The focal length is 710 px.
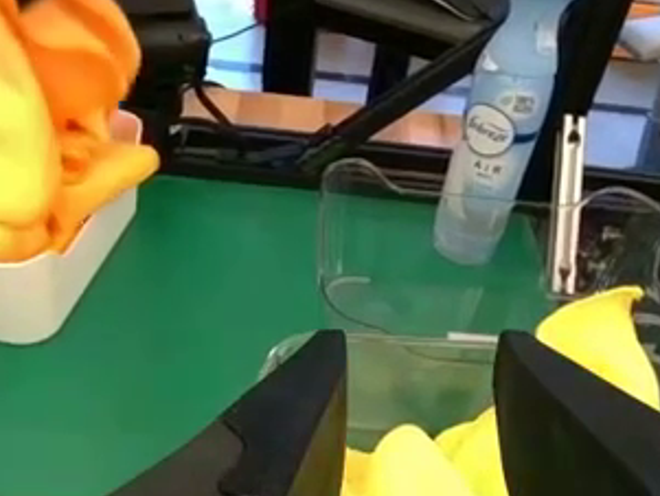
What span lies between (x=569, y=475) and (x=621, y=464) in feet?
0.038

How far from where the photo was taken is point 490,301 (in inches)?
22.78

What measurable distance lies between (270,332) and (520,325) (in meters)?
0.199

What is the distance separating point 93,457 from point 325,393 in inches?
15.26

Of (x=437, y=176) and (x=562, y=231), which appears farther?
(x=437, y=176)

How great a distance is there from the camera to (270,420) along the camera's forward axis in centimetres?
7.4

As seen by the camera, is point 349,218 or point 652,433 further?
point 349,218

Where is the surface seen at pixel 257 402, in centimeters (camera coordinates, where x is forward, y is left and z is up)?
(7.9, 0.8, -1.7)

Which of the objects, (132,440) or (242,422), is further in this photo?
(132,440)

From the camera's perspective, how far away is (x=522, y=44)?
0.485 meters

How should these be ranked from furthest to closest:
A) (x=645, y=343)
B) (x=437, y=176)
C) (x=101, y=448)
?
1. (x=437, y=176)
2. (x=645, y=343)
3. (x=101, y=448)

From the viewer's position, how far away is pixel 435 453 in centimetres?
30.7

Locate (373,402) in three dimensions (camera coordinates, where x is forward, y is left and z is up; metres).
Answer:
(0.432, -0.027, -0.094)

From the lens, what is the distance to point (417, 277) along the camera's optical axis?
592mm

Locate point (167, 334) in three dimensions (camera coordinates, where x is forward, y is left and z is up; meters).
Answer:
(0.506, 0.115, -0.062)

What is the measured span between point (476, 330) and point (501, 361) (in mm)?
464

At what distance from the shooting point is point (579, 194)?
0.603m

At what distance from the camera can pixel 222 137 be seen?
2.205 feet

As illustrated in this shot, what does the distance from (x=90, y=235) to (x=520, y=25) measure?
33.3 cm

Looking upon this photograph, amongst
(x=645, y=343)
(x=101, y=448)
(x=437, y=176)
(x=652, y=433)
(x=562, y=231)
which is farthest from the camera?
(x=437, y=176)

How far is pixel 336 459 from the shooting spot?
0.093m

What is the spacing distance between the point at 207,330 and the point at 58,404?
113 millimetres

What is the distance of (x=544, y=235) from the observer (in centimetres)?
61.3
